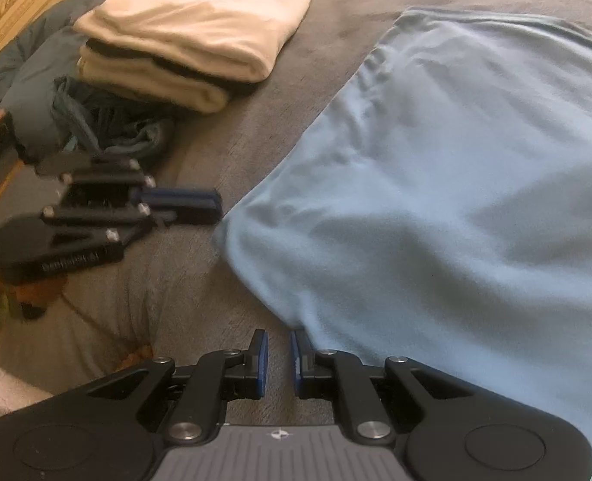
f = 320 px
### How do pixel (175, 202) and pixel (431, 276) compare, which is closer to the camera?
Pixel (431, 276)

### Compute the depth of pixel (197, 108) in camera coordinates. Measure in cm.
36.6 centimetres

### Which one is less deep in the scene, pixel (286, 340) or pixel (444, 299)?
Pixel (444, 299)

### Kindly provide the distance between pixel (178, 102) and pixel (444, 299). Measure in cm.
37.2 centimetres

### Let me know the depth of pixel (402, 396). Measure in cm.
7.2 centimetres

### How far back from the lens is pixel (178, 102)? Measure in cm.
36.1 centimetres

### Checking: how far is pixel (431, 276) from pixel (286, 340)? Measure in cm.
8.5 centimetres

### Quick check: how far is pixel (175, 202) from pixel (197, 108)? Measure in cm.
23.2 centimetres

